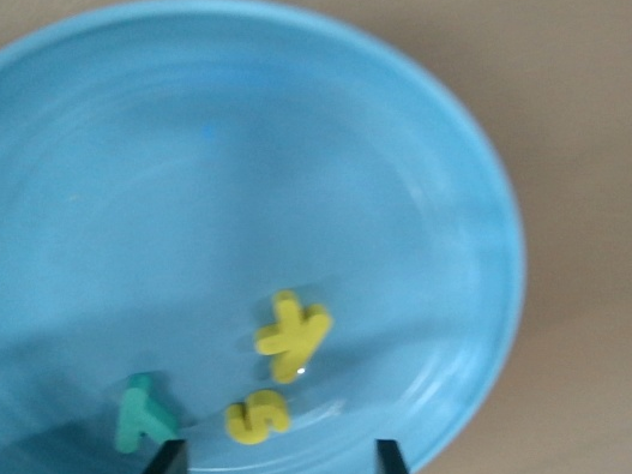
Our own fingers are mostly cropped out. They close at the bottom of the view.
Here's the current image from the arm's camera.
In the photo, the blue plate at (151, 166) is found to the left of the gripper.
